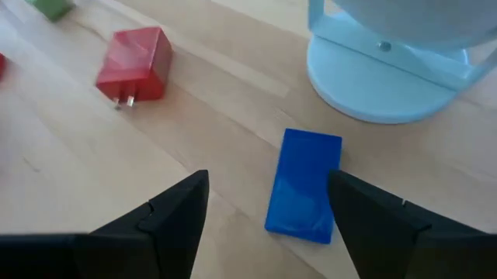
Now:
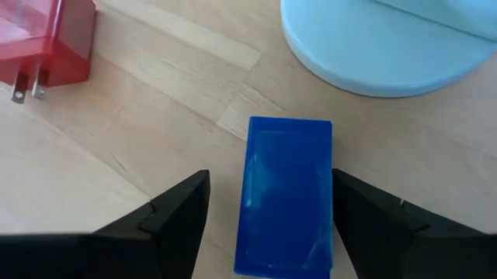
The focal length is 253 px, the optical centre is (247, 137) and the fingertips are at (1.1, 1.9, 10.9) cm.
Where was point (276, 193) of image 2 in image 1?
[297, 182]
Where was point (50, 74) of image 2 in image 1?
[139, 92]
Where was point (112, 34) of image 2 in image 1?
[182, 67]
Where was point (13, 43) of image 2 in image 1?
[125, 69]
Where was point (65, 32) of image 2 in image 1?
[156, 64]
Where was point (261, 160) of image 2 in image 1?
[289, 159]
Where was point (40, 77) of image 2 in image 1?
[135, 94]
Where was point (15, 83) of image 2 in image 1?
[118, 96]
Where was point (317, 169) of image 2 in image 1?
[328, 169]
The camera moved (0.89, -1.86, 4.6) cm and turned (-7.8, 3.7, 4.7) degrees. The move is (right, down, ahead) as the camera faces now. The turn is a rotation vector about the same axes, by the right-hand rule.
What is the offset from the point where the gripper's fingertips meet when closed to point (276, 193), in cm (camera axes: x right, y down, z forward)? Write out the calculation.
Match in image 1: (297, 182)
Lens distortion: small
Corrected for the turn = (297, 182) rotated by (7.8, -3.7, -4.7) degrees = (282, 143)
Shift in y = 143 - 193 = -50 px
Pixels from centre = 143 - 137 = 6 px
Depth = (focal length · move down - pixels from centre · move ahead) / shift = (253 · (-1.86) - 6 · 4.6) / (-50) = (-470.58 - 27.6) / (-50) = -498.18 / (-50) = 10.0 cm
Right of the camera = (x - centre x) · depth / focal length = (276 - 247) · 10.0 / 253 = 1.1 cm
Down from the camera = (y - centre y) · depth / focal length = (193 - 137) · 10.0 / 253 = 2.2 cm
Offset = (right, down, depth) - fingertips = (1.1, 2.2, 10.0) - (1.1, 1.9, 10.9) = (0.0, 0.3, -0.9) cm
Between the fingers? yes
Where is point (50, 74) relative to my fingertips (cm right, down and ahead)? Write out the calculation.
Match in image 1: (139, 92)
Lens distortion: small
Corrected for the turn = (139, 92) rotated by (7.8, -3.7, -4.7) degrees = (110, 64)
Shift in x = 110 - 50 = 60 px
Pixels from centre = 110 - 247 = -137 px
Depth = (focal length · move right - pixels from centre · move ahead) / shift = (253 · 0.89 - (-137) · 4.6) / 60 = (225.17 - (-630.2)) / 60 = 855.37 / 60 = 14.3 cm
Right of the camera ≈ -11.3 cm
Down from the camera ≈ -3.6 cm
Offset = (right, down, depth) - fingertips = (-11.3, -3.6, 14.3) - (1.1, 1.9, 10.9) = (-12.4, -5.5, 3.4) cm
Between the fingers? no
